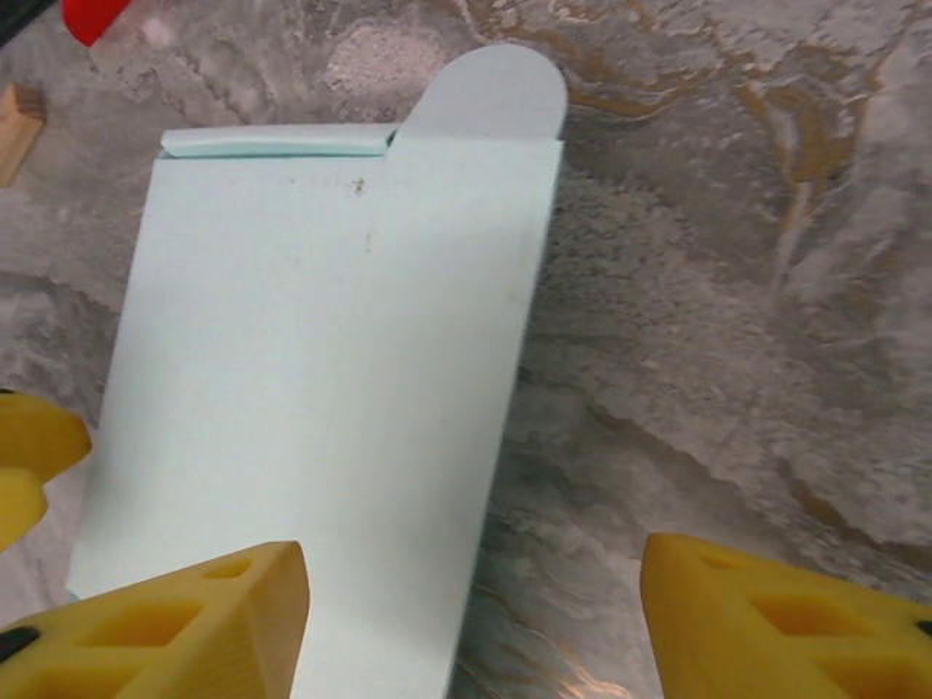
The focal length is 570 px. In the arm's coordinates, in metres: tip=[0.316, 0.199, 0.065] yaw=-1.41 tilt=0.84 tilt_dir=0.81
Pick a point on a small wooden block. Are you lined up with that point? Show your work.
Small wooden block: pixel (31, 108)
Where the gripper would land if lowered straight down: (588, 532)
Offset right in the image: about -0.328 m
Offset up in the image: about 0.226 m
Image right, in the arm's axes = (cos(yaw), sin(yaw)) = (cos(-1.41), sin(-1.41)) = (0.160, -0.987)
Image up, in the arm's axes = (-sin(yaw), cos(yaw)) = (0.987, 0.160)
Move = offset right * image right + offset up * image up = -0.328 * (0.160, -0.987) + 0.226 * (0.987, 0.160) = (0.171, 0.360) m
Goal = tip + move = (0.316, 0.199) + (0.171, 0.360) = (0.487, 0.559) m
Distance to move = sqrt(0.171^2 + 0.360^2) = 0.399 m
Lined up (within 0.02 m)? 0.399 >= 0.02, so no
